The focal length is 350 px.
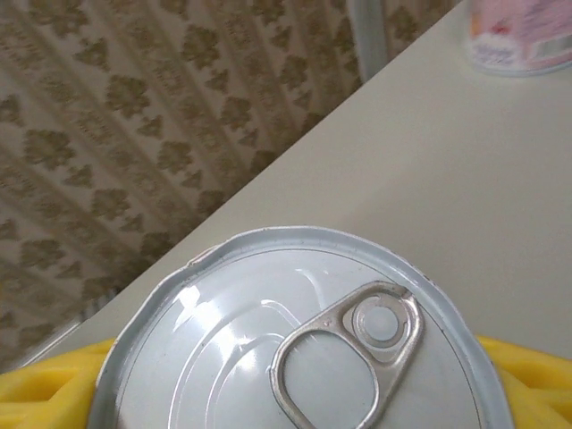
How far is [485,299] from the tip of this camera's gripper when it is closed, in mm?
95

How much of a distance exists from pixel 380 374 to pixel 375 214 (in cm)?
13.2

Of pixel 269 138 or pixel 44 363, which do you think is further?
pixel 269 138

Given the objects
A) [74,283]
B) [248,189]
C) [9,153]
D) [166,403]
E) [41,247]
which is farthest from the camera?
[74,283]

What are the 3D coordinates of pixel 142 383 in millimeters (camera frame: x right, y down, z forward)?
(-29, 34, 68)

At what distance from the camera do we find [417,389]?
62mm

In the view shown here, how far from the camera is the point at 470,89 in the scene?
21.8 centimetres

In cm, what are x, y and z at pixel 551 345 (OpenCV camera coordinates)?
(9.7, 4.8, 12.7)

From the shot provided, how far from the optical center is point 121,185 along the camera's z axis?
23.93 inches

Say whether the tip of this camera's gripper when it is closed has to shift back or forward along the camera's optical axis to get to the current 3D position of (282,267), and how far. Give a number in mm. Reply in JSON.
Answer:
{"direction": "back", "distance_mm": 20}

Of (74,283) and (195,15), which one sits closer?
(195,15)

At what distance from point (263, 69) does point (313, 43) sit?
11.8cm

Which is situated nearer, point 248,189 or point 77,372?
point 77,372

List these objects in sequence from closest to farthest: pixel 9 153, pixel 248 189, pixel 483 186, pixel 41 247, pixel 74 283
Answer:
1. pixel 483 186
2. pixel 248 189
3. pixel 9 153
4. pixel 41 247
5. pixel 74 283

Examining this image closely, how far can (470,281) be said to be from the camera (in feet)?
0.492

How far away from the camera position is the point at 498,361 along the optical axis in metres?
0.072

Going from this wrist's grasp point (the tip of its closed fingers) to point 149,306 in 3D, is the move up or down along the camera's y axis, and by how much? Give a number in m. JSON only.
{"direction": "up", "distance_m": 0.017}

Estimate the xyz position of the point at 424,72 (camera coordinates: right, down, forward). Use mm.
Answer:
(96, -99, 243)

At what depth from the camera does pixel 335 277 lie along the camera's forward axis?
7.1 cm

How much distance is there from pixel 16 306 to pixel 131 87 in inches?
17.36

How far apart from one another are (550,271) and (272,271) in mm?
131

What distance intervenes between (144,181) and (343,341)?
2.071ft

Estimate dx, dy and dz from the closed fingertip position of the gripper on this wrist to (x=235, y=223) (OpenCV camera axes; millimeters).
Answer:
(-34, -30, 124)

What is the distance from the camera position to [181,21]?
522mm

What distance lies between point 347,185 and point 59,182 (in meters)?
0.522

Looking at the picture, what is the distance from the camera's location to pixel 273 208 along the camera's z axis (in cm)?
21.5

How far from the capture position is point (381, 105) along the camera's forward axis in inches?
9.36
